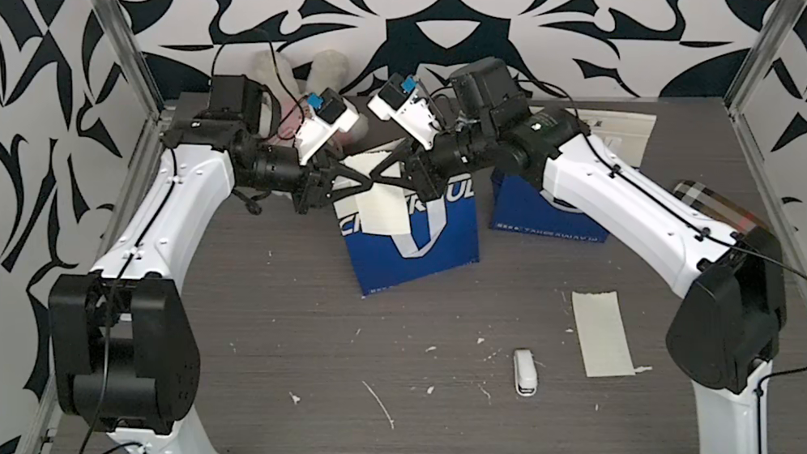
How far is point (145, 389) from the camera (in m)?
0.479
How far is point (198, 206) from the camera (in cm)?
57.2
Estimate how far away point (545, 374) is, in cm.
88.7
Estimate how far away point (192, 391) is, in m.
0.523
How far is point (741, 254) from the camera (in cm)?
54.5
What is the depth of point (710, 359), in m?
0.523
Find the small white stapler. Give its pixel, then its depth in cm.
(527, 381), 84.7 cm
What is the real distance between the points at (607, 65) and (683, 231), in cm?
73.7
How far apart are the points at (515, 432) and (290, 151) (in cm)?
48.8
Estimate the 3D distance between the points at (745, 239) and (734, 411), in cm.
16.6
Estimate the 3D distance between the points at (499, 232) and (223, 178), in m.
0.536
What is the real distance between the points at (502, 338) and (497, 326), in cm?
2.1
